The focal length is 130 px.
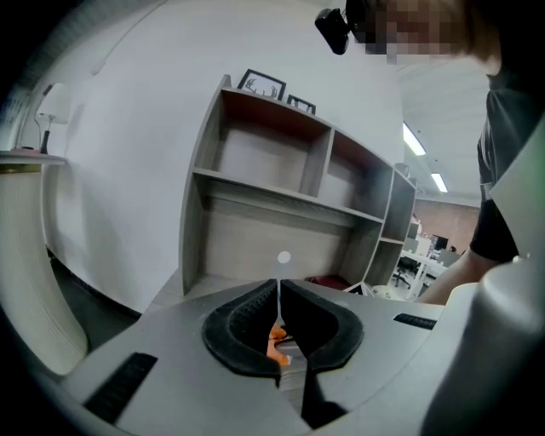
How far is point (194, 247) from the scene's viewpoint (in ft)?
1.12

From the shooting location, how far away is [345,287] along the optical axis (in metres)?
0.45

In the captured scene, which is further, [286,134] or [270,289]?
[286,134]

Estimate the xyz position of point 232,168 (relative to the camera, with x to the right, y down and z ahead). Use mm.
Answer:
(-136, -153, 373)

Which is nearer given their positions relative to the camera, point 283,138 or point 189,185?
point 189,185

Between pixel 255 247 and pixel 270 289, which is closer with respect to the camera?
pixel 270 289

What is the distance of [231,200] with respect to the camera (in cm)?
38.6

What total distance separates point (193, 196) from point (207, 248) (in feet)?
0.66

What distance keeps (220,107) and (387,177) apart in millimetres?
603

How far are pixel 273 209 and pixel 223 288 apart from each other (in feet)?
1.02

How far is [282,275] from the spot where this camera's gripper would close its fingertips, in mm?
411

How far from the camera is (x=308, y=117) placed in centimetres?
27.8

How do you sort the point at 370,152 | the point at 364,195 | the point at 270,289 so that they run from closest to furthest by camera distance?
the point at 270,289, the point at 370,152, the point at 364,195

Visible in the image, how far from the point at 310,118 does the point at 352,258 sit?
54.8 centimetres

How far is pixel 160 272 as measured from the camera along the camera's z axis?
365mm

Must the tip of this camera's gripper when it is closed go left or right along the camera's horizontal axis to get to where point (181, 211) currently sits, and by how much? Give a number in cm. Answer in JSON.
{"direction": "left", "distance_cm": 21.4}

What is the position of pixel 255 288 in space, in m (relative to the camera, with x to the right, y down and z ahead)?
(-0.015, 0.055, 0.090)

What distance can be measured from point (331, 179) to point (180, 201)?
535mm

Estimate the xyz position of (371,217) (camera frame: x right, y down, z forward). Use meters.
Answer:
(0.321, 0.001, 0.373)

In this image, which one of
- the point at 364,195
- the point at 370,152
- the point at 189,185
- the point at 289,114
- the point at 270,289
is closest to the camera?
the point at 270,289

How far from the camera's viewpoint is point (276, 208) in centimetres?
42.0

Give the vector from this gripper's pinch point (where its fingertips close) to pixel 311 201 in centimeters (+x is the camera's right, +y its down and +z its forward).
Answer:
(8.2, -9.4, 21.0)

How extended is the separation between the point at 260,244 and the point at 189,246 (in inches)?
8.82

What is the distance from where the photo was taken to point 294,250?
0.47 meters

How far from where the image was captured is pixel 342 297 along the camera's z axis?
0.07m

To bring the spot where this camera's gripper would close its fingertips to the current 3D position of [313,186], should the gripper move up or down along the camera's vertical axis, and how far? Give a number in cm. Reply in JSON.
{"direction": "up", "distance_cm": 13.7}

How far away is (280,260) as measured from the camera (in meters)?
0.47
